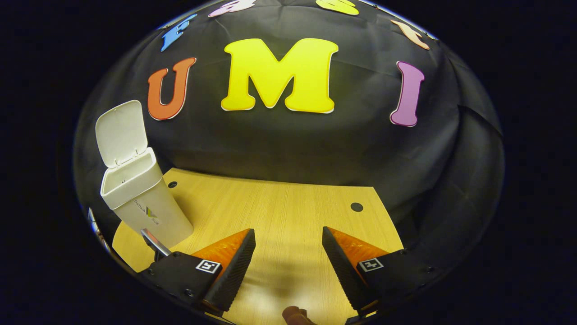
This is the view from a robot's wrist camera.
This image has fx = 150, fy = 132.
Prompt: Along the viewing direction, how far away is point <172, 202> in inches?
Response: roughly 10.7 inches

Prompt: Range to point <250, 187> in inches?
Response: roughly 22.6 inches

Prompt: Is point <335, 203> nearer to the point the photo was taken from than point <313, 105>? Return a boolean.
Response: false

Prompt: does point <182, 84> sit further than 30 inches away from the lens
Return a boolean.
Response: false

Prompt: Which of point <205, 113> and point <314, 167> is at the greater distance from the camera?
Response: point <314, 167>

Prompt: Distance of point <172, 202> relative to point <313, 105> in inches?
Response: roughly 19.7 inches

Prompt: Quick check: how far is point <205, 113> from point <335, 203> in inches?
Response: roughly 23.6 inches

